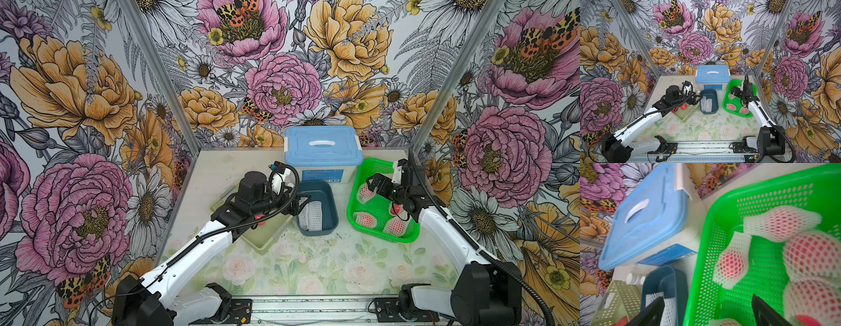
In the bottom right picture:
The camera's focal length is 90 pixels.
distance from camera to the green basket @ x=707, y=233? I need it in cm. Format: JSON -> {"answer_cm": 22.1}
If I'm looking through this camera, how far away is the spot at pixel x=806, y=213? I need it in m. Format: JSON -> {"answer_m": 0.172}
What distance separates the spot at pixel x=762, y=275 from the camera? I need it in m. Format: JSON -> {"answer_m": 0.219}
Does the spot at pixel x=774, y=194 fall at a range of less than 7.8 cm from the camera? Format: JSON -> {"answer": false}
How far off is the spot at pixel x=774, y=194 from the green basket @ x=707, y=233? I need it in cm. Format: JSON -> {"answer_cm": 16.0}
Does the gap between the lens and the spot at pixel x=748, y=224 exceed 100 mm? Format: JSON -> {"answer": true}
